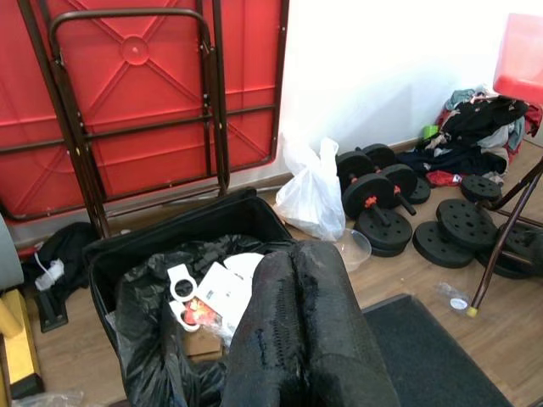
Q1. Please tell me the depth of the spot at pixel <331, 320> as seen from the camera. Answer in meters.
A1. Approximately 0.067 meters

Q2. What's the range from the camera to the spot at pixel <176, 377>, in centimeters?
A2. Approximately 60.5 centimeters

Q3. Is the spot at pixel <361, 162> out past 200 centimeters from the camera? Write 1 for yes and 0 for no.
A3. 0

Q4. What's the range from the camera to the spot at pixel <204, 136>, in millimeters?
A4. Approximately 1014 millimeters

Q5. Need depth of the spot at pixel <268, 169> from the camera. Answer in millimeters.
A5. Approximately 1270 millimeters

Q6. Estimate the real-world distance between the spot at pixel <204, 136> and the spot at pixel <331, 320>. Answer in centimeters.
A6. Approximately 99.8 centimeters

